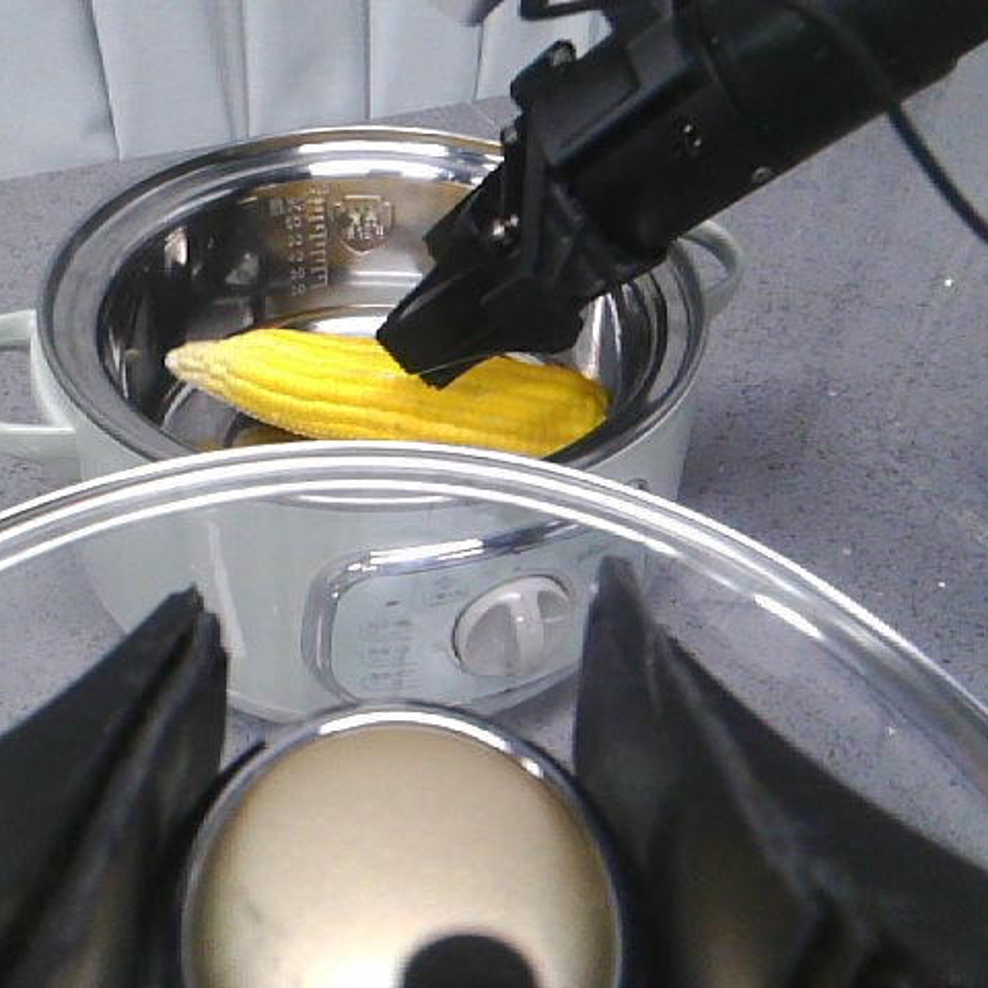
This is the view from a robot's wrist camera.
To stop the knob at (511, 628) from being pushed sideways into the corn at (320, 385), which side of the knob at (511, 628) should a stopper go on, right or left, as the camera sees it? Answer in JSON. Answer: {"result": "left"}
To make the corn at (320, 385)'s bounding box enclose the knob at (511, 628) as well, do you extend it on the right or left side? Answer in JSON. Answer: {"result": "right"}
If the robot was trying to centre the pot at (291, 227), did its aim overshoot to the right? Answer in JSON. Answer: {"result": "yes"}
